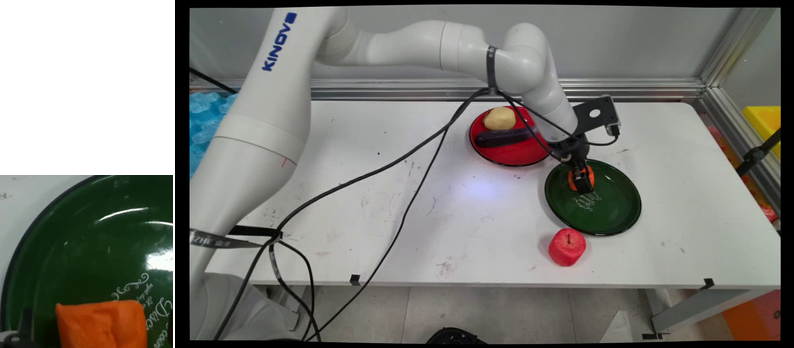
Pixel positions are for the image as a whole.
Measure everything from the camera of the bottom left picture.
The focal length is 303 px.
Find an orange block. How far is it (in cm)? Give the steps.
Position in the image: (104, 332)
Edge pixels: (60, 335), (146, 331)
Apparent span = sqrt((146 - 60)**2 + (335 - 331)**2) = 86 px
Actual span ~ 5.5 cm
Distance from the camera = focal length * actual span / apparent span = 303 * 5.5 / 86 = 19.4 cm
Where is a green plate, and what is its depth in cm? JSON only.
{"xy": [99, 247], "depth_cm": 24.9}
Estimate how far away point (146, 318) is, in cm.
23.3
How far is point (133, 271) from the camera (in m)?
0.243
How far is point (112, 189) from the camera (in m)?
0.242
